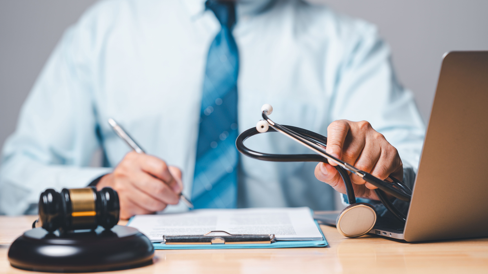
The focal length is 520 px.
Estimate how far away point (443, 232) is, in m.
0.585
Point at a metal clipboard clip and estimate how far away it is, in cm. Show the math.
Position in the image: (218, 239)
Opposite edges: (163, 240), (274, 238)
Size in pixels = √((274 - 163)² + (240 - 238)²) = 111 px
True size ≈ 12.3 cm
Distance from the camera = focal length × true size / size in pixels = 520 × 12.3 / 111 = 57.6 cm
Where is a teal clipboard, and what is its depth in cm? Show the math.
Position in the image: (251, 245)
Opposite edges: (125, 224), (327, 242)
Size in pixels = √((327 - 125)² + (242 - 224)²) = 203 px
True size ≈ 22.2 cm
Distance from the camera = focal length × true size / size in pixels = 520 × 22.2 / 203 = 56.9 cm
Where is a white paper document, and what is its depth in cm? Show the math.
Position in the image: (233, 223)
Opposite edges: (129, 223), (313, 223)
Size in pixels = 313 - 129 = 184 px
True size ≈ 25.2 cm
Distance from the camera = focal length × true size / size in pixels = 520 × 25.2 / 184 = 71.2 cm
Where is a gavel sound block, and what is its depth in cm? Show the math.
Position in the image: (79, 235)
Opposite edges: (12, 243), (144, 235)
Size in pixels = √((144 - 12)² + (243 - 235)²) = 132 px
True size ≈ 12.6 cm
Distance from the camera = focal length × true size / size in pixels = 520 × 12.6 / 132 = 49.6 cm
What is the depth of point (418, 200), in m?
0.537
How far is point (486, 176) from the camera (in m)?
0.560
